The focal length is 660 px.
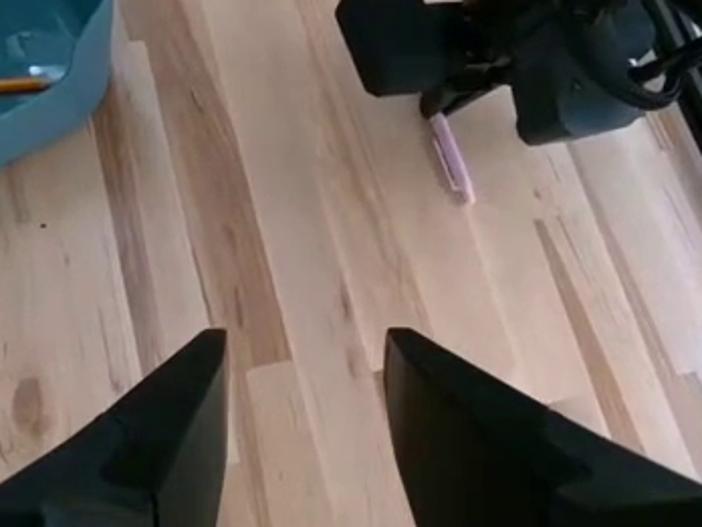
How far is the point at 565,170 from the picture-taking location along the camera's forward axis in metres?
0.48

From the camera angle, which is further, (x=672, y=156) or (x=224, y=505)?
(x=672, y=156)

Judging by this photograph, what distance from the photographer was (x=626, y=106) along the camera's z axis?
362 millimetres

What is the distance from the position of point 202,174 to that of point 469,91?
6.68 inches

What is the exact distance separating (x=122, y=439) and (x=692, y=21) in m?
0.34

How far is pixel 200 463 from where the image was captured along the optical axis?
0.250ft

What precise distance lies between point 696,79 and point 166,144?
1.255 ft

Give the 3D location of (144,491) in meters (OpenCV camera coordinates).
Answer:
(-0.018, 0.020, 0.056)

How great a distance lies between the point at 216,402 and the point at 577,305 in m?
0.41

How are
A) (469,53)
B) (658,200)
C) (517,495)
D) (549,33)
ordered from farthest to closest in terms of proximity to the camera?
1. (658,200)
2. (469,53)
3. (549,33)
4. (517,495)

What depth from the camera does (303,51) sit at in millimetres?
455

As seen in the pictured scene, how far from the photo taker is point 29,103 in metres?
0.30

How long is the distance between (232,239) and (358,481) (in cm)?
16.1

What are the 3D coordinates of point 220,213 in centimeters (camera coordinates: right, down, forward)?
(-8.3, -3.2, 40.8)

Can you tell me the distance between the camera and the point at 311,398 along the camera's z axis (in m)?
0.39

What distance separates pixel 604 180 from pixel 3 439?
42.7 cm

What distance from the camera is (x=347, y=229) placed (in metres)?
0.42

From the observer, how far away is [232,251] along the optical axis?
403 mm

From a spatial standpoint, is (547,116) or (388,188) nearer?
(547,116)

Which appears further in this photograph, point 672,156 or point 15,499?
point 672,156

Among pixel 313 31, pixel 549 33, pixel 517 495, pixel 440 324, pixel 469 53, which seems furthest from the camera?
pixel 313 31

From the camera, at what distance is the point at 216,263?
0.40 metres

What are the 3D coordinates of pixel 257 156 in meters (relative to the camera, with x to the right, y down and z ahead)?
(-0.062, -0.070, 0.424)
